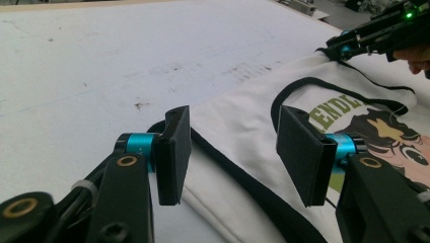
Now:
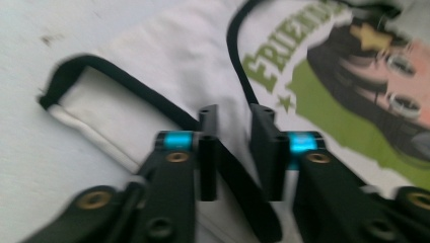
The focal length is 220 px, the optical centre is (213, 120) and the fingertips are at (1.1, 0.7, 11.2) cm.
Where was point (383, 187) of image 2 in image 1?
out of view
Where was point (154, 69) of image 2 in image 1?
[217, 134]
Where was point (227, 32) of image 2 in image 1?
[271, 111]
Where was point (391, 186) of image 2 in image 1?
out of view
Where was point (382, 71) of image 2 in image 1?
[398, 158]
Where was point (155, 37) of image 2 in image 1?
[218, 112]
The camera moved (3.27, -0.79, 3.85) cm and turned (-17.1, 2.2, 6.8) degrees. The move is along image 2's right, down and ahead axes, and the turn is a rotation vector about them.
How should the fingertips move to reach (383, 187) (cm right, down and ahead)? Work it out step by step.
Same point in image 1: out of view, so can't triangulate
Depth ≈ 12.2 cm
Right of the camera = (x − centre x) × depth / focal length = (383 − 213) × 12.2 / 220 = 9.4 cm
Down from the camera = (y − centre y) × depth / focal length = (187 − 120) × 12.2 / 220 = 3.7 cm
From the fingertips = (right, down, depth) − fingertips = (9.4, 3.7, 12.2) − (1.1, 0.7, 11.2) = (8.3, 3.0, 1.0) cm
Between the fingers? no
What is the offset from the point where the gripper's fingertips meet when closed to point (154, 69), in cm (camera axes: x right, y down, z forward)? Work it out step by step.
Same point in image 1: (217, 134)
Lens distortion: small
Corrected for the turn = (217, 134) rotated by (17.1, -2.2, -6.8) degrees = (206, 67)
Parallax in x = 206 − 154 = 52 px
Pixels from centre = 206 − 213 = -7 px
Depth = (focal length × move right − pixels from centre × move ahead) / parallax = (220 × 3.27 − (-7) × 3.85) / 52 = (719.4 − (-26.95)) / 52 = 746.35 / 52 = 14.4 cm
Right of the camera = (x − centre x) × depth / focal length = (154 − 213) × 14.4 / 220 = -3.9 cm
Down from the camera = (y − centre y) × depth / focal length = (69 − 120) × 14.4 / 220 = -3.3 cm
From the fingertips = (right, down, depth) − fingertips = (-3.9, -3.3, 14.4) − (1.1, 0.7, 11.2) = (-5.0, -4.0, 3.2) cm
Between the fingers? no
